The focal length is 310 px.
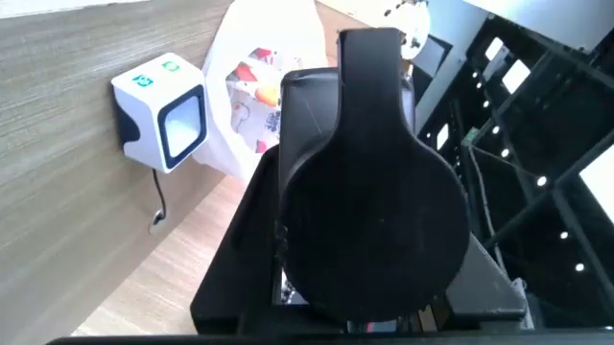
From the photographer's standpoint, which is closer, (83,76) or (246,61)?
(83,76)

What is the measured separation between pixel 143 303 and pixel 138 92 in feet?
1.274

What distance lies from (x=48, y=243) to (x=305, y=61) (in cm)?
45.2

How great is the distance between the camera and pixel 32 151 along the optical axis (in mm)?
279

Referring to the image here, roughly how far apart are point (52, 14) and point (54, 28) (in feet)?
0.034

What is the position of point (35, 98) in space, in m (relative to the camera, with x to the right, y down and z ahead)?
(-0.224, -0.061, 0.258)

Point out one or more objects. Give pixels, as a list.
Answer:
- scanner [157, 121]

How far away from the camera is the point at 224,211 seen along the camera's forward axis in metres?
0.741

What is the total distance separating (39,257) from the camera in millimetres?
354

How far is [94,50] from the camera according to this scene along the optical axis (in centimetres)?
28.6

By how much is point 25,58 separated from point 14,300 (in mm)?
283

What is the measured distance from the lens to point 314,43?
0.523 m

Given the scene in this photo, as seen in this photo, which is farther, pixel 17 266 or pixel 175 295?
pixel 175 295

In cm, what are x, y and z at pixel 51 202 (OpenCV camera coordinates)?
(-27.0, 3.3, 33.0)

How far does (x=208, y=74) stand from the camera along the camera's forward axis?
0.423 metres

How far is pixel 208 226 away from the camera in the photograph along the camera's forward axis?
69.5 centimetres

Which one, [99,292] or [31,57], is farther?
[99,292]

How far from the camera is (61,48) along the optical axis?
25.7 centimetres
